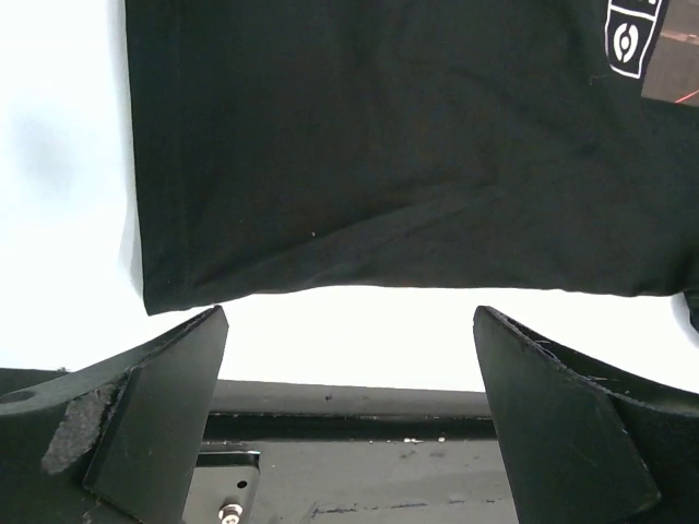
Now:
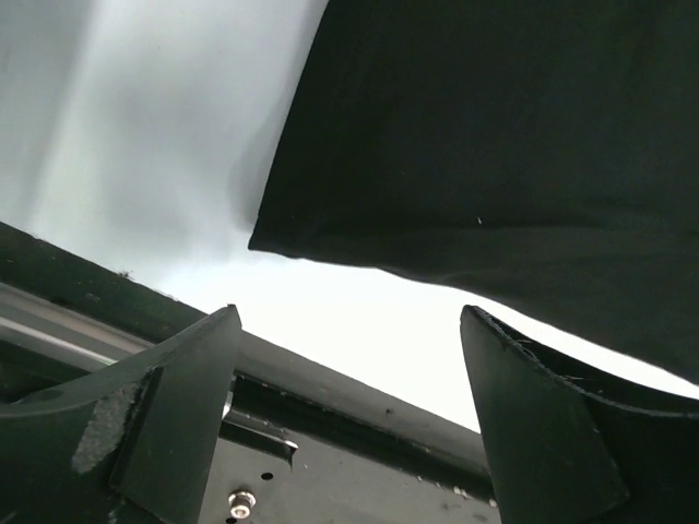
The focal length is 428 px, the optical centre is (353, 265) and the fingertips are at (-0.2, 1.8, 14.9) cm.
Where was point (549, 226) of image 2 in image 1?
[370, 218]
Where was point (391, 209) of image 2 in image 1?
[242, 249]
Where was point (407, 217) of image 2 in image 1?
[257, 250]
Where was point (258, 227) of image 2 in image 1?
[146, 297]
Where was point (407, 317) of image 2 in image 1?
[298, 321]
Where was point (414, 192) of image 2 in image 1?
[254, 231]
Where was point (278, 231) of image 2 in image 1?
[164, 295]
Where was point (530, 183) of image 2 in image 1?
[339, 194]
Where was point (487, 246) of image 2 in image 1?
[329, 249]
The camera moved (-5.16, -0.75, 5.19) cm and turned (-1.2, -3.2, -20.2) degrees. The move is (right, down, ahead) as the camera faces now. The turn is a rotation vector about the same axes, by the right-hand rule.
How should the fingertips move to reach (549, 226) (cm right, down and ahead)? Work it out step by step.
Match in image 1: (370, 218)
Lens distortion: small
Corrected for the turn = (370, 218) rotated by (1.2, 3.2, 20.2) degrees = (410, 222)
Shift in x = 410 − 549 = -139 px
Pixels from centre = 410 − 353 = 57 px
Depth = (focal length × move right − pixels from centre × move ahead) / shift = (428 × (-5.16) − 57 × 5.19) / (-139) = (-2208.48 − 295.83) / (-139) = -2504.31 / (-139) = 18.0 cm
Right of the camera = (x − centre x) × depth / focal length = (549 − 353) × 18.0 / 428 = 8.2 cm
Down from the camera = (y − centre y) × depth / focal length = (226 − 265) × 18.0 / 428 = -1.6 cm
From the fingertips = (right, down, depth) − fingertips = (8.2, -1.6, 18.0) − (-0.2, 1.8, 14.9) = (8.4, -3.4, 3.1) cm
Between the fingers? no
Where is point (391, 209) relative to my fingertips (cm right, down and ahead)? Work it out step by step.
Match in image 1: (242, 249)
Lens distortion: small
Corrected for the turn = (242, 249) rotated by (1.2, 3.2, 20.2) degrees = (280, 208)
Shift in x = 280 − 391 = -111 px
Pixels from centre = 280 − 353 = -73 px
Depth = (focal length × move right − pixels from centre × move ahead) / shift = (428 × (-5.16) − (-73) × 5.19) / (-111) = (-2208.48 − (-378.87)) / (-111) = -1829.61 / (-111) = 16.5 cm
Right of the camera = (x − centre x) × depth / focal length = (391 − 353) × 16.5 / 428 = 1.5 cm
Down from the camera = (y − centre y) × depth / focal length = (209 − 265) × 16.5 / 428 = -2.2 cm
From the fingertips = (right, down, depth) − fingertips = (1.5, -2.2, 16.5) − (-0.2, 1.8, 14.9) = (1.7, -4.0, 1.6) cm
Between the fingers? no
